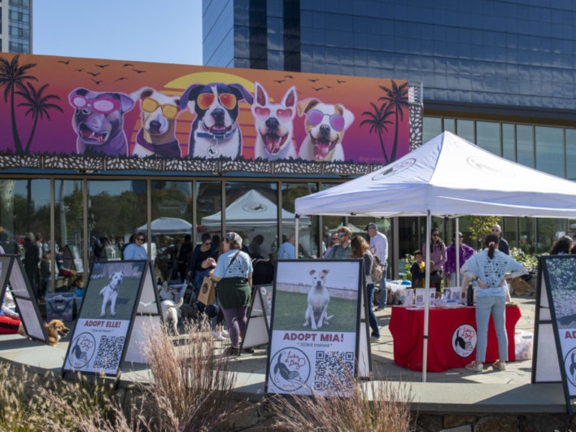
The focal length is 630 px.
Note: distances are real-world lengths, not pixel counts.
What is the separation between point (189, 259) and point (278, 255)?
257 cm

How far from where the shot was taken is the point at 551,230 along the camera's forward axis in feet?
70.7

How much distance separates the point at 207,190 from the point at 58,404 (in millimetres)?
10227

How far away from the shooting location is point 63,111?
42.4 feet

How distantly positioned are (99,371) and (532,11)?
77.8m

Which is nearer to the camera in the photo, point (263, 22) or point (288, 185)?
point (288, 185)

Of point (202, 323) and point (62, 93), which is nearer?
point (202, 323)

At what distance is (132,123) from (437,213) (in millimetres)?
8434

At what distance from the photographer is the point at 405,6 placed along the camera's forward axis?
223 ft

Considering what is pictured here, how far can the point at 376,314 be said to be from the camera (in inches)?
482

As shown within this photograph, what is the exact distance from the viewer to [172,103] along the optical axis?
13495mm

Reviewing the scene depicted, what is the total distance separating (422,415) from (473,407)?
0.42 meters

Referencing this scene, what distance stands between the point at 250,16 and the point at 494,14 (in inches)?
1088

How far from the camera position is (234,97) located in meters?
13.9

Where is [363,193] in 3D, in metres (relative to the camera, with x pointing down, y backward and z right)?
(-0.26, -7.20, 0.86)

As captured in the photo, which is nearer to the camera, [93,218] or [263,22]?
[93,218]

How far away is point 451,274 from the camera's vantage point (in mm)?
12672

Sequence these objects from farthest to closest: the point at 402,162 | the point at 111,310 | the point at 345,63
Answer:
the point at 345,63
the point at 402,162
the point at 111,310

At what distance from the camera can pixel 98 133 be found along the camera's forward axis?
1313cm

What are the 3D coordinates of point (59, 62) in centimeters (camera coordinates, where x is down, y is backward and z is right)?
(-310, -1295, -460)

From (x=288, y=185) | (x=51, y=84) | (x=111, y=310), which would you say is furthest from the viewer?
(x=288, y=185)

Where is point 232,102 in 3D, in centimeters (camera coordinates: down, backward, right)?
(-248, -1386, -121)

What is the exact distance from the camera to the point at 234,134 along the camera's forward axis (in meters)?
13.9
